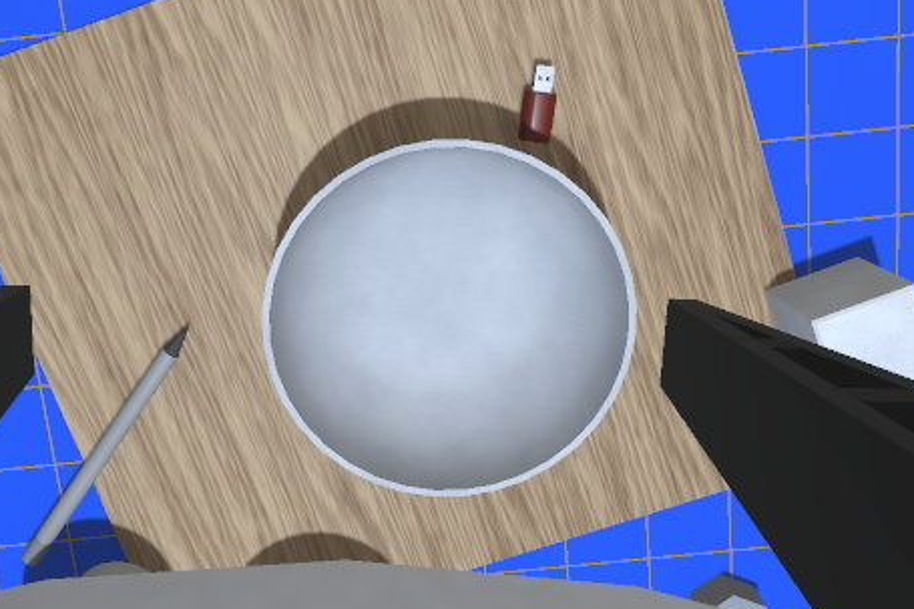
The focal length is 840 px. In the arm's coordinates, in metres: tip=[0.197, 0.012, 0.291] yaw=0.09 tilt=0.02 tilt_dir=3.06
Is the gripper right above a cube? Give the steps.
Cube: at (860, 316)
Spot straight below the gripper: (367, 133)
Error right in the image: about 0.210 m
Error up in the image: about -0.065 m
Image right, in the arm's axes = (cos(yaw), sin(yaw)) = (cos(0.09), sin(0.09)) = (0.996, 0.090)
Image up, in the arm's axes = (-sin(yaw), cos(yaw)) = (-0.090, 0.996)
Move = error right * image right + error up * image up = 0.210 * (0.996, 0.090) + (-0.065) * (-0.090, 0.996) = (0.215, -0.046) m
Goal = tip + move = (0.197, 0.012) + (0.215, -0.046) = (0.412, -0.034) m
Length of the move = sqrt(0.215^2 + (-0.046)^2) = 0.220 m
Lined up (within 0.02 m)? 0.220 >= 0.02, so no
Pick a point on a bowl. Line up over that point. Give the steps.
Bowl: at (448, 318)
Spot straight below the gripper: (367, 133)
Error right in the image: about 0.041 m
Error up in the image: about -0.086 m
Image right, in the arm's axes = (cos(yaw), sin(yaw)) = (cos(0.09), sin(0.09)) = (0.996, 0.090)
Image up, in the arm's axes = (-sin(yaw), cos(yaw)) = (-0.090, 0.996)
Move = error right * image right + error up * image up = 0.041 * (0.996, 0.090) + (-0.086) * (-0.090, 0.996) = (0.049, -0.082) m
Goal = tip + move = (0.197, 0.012) + (0.049, -0.082) = (0.246, -0.070) m
Length of the move = sqrt(0.049^2 + (-0.082)^2) = 0.096 m
Already lined up (within 0.02 m)? 0.096 >= 0.02, so no
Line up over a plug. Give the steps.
Plug: at (539, 107)
Spot straight below the gripper: (367, 133)
Error right in the image: about 0.076 m
Error up in the image: about 0.015 m
Image right, in the arm's axes = (cos(yaw), sin(yaw)) = (cos(0.09), sin(0.09)) = (0.996, 0.090)
Image up, in the arm's axes = (-sin(yaw), cos(yaw)) = (-0.090, 0.996)
Move = error right * image right + error up * image up = 0.076 * (0.996, 0.090) + 0.015 * (-0.090, 0.996) = (0.074, 0.022) m
Goal = tip + move = (0.197, 0.012) + (0.074, 0.022) = (0.271, 0.034) m
Length of the move = sqrt(0.074^2 + 0.022^2) = 0.077 m
Already lined up (within 0.02 m)? 0.077 >= 0.02, so no
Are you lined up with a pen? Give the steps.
Pen: at (105, 449)
Spot straight below the gripper: (367, 133)
Error right in the image: about -0.121 m
Error up in the image: about -0.155 m
Image right, in the arm's axes = (cos(yaw), sin(yaw)) = (cos(0.09), sin(0.09)) = (0.996, 0.090)
Image up, in the arm's axes = (-sin(yaw), cos(yaw)) = (-0.090, 0.996)
Move = error right * image right + error up * image up = -0.121 * (0.996, 0.090) + (-0.155) * (-0.090, 0.996) = (-0.107, -0.165) m
Goal = tip + move = (0.197, 0.012) + (-0.107, -0.165) = (0.090, -0.153) m
Length of the move = sqrt((-0.107)^2 + (-0.165)^2) = 0.197 m
Lined up (within 0.02 m)? 0.197 >= 0.02, so no
